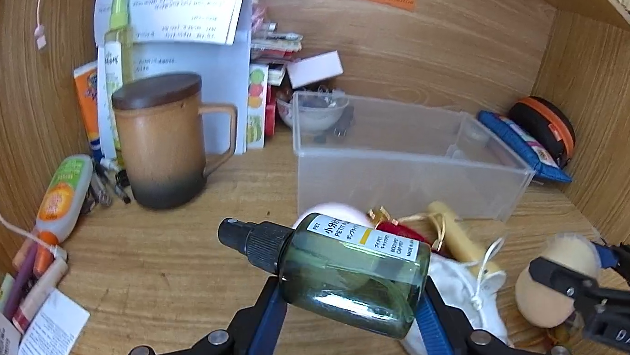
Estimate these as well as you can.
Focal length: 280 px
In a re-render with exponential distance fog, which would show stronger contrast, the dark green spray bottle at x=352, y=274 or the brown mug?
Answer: The dark green spray bottle
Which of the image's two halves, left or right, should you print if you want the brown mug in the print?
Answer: Left
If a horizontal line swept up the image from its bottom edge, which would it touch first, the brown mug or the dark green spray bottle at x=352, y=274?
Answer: The dark green spray bottle
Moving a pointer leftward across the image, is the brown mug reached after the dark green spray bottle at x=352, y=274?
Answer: Yes
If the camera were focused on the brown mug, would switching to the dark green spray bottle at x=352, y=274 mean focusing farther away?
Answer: No
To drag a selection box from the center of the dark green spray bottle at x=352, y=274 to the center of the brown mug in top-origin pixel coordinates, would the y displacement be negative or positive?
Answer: Negative
